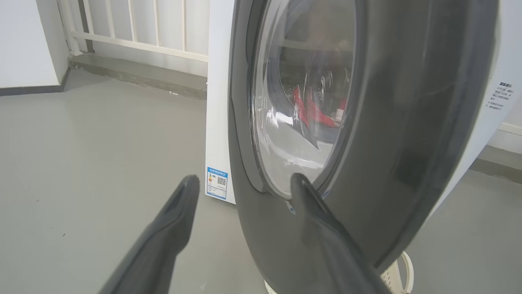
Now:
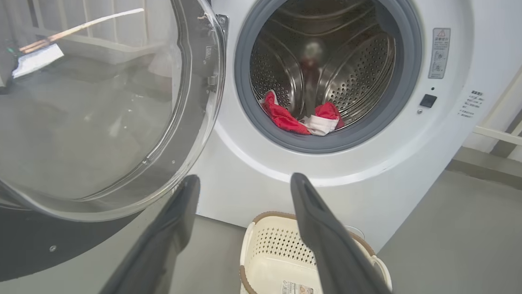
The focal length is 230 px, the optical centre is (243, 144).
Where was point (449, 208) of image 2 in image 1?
[488, 212]
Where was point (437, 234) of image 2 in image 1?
[473, 237]
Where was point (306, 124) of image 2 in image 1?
[333, 117]
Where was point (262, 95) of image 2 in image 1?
[290, 91]
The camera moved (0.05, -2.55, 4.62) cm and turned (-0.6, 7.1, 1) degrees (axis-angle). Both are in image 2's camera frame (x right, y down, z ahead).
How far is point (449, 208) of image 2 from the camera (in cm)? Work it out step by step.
Match in image 1: (488, 212)
Lens distortion: too large to triangulate
Depth ≈ 91.2 cm
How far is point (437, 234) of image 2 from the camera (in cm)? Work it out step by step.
Match in image 1: (473, 237)
Lens distortion: too large to triangulate
Depth ≈ 77.9 cm
